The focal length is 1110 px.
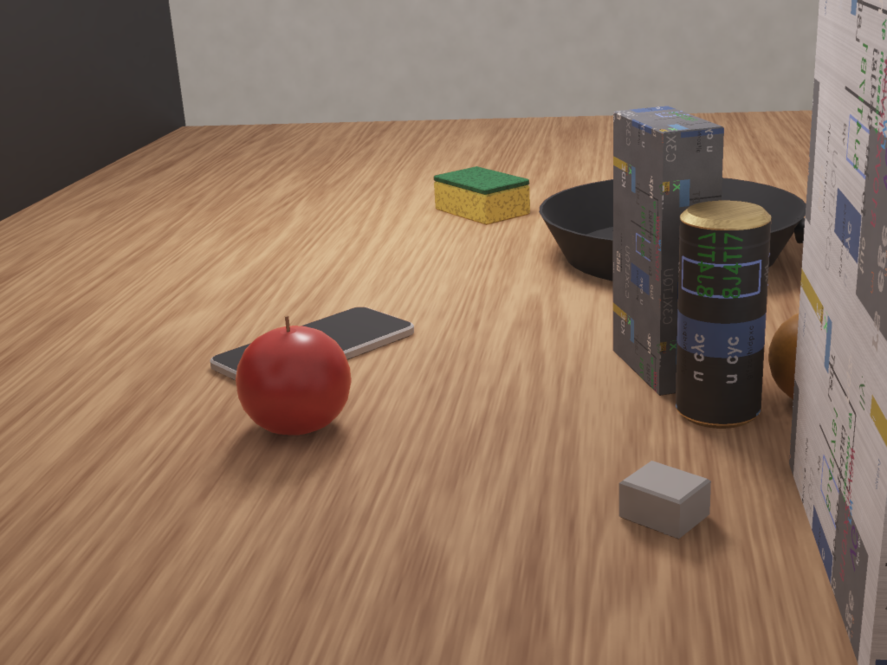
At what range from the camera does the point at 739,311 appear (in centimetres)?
66.0

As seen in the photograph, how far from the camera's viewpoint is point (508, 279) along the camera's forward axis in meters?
0.99

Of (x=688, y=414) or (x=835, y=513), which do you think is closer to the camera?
(x=835, y=513)

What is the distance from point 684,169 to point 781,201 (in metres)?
0.39

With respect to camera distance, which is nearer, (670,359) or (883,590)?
(883,590)

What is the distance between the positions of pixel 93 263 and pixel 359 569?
0.64m

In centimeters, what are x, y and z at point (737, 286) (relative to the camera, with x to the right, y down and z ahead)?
(17.3, -2.7, 65.4)

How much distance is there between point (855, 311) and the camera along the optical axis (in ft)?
1.57

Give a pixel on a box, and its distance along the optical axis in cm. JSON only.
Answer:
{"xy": [647, 229], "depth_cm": 72.2}

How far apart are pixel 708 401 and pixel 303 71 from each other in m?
2.81

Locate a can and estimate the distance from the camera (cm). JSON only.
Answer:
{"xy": [721, 312], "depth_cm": 66.0}

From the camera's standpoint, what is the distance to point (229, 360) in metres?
0.82

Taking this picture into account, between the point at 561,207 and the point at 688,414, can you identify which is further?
the point at 561,207

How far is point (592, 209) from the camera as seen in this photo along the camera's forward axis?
1105mm

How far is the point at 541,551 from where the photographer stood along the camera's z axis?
573mm

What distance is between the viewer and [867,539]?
45.8cm

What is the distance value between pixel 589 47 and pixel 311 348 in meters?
2.65

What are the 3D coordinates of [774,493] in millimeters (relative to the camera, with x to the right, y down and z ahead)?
(183, 89, 615)

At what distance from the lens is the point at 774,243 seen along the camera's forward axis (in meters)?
0.94
